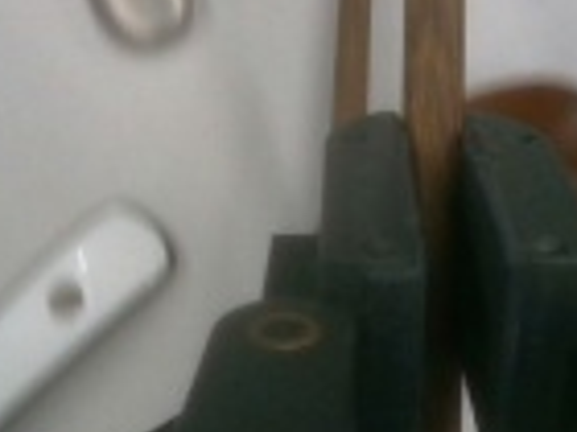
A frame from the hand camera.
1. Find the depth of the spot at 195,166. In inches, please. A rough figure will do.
7 in.
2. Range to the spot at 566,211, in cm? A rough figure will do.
8 cm.
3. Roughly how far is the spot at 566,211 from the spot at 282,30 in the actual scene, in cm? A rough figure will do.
10 cm.
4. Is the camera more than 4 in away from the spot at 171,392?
Yes.
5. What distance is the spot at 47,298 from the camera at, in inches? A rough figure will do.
6 in.
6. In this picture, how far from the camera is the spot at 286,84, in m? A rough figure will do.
0.17 m.
